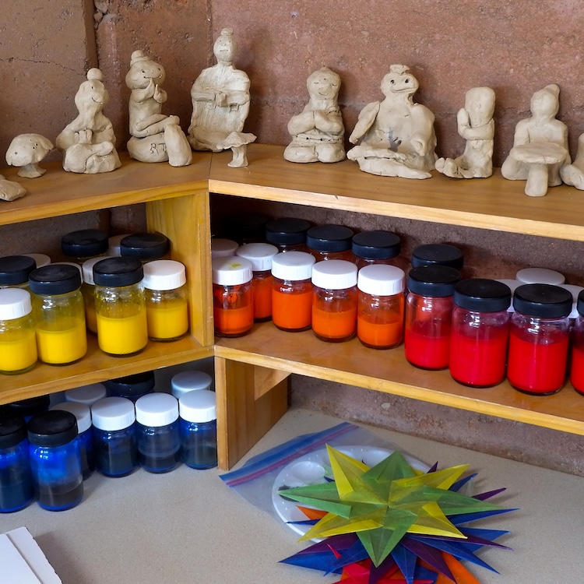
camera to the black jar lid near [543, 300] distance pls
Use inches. 40 inches
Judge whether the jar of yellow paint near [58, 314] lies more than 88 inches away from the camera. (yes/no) no
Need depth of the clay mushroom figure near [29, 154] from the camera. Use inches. 42 inches
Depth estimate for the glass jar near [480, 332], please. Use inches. 41 inches
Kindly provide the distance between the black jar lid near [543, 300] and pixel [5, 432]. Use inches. 19 inches
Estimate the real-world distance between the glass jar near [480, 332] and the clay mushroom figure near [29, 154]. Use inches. 17 inches
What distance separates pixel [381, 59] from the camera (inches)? 44 inches
